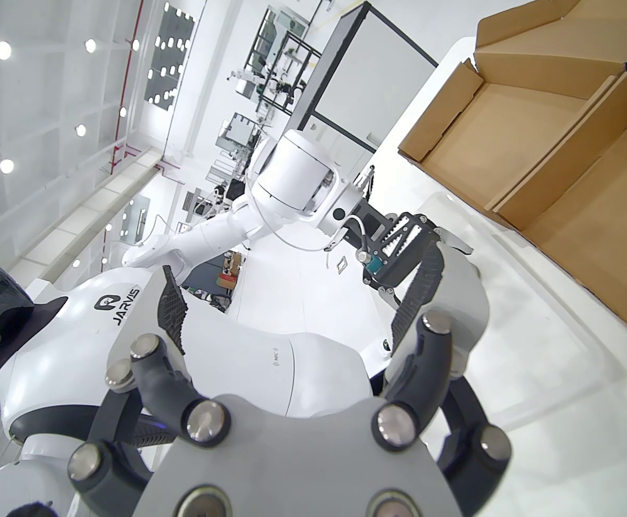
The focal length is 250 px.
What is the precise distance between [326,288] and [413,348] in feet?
7.94

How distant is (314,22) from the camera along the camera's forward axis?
4407 mm

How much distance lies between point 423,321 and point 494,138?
53.0 cm

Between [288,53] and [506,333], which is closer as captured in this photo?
[506,333]

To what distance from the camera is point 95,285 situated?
394mm

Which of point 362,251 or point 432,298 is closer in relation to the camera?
point 432,298

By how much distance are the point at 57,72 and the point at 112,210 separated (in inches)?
100.63

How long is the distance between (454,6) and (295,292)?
3133 millimetres

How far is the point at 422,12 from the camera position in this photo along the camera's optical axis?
232.1 cm

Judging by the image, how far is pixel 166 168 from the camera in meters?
5.91

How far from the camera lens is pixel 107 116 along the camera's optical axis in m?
4.81

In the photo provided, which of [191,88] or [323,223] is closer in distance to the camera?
[323,223]

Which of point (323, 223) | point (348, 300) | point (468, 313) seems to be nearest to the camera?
point (468, 313)

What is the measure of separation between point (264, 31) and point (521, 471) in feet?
21.30

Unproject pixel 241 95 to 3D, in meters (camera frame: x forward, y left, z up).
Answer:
(5.159, 1.584, 3.494)

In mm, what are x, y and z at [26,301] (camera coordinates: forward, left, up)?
(380, 484, -74)

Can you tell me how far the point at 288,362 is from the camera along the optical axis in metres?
0.50

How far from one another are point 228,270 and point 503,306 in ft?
19.30

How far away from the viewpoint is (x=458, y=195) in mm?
410

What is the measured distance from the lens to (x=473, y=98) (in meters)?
0.52

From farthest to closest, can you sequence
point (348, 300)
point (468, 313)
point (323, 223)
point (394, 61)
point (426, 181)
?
point (348, 300)
point (394, 61)
point (426, 181)
point (323, 223)
point (468, 313)

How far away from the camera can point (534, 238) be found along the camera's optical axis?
1.115ft

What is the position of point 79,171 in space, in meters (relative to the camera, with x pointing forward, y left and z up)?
(4.627, 4.705, 1.746)
